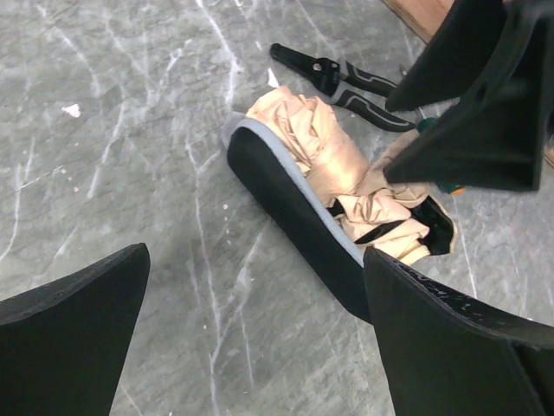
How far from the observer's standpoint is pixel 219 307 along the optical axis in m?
0.286

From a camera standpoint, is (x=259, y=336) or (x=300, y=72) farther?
(x=300, y=72)

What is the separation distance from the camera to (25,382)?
0.242 feet

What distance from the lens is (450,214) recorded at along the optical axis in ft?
1.354

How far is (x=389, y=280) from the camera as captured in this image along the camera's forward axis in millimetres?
116

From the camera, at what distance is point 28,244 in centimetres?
24.5

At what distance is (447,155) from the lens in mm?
210

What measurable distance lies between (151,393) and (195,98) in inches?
9.16

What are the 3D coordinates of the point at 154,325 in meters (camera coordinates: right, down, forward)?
(-0.088, 0.084, 0.264)

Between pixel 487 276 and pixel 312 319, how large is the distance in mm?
225

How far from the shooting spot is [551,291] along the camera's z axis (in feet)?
1.477

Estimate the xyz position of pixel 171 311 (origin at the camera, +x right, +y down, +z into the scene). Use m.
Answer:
(-0.077, 0.076, 0.271)

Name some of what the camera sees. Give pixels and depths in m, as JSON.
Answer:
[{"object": "umbrella", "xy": [328, 152], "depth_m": 0.290}]

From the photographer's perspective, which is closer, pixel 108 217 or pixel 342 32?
pixel 108 217

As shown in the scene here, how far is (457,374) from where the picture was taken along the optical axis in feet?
0.246

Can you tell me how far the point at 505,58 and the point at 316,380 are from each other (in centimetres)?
25.8

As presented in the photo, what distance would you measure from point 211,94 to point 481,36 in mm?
209

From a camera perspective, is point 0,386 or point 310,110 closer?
point 0,386
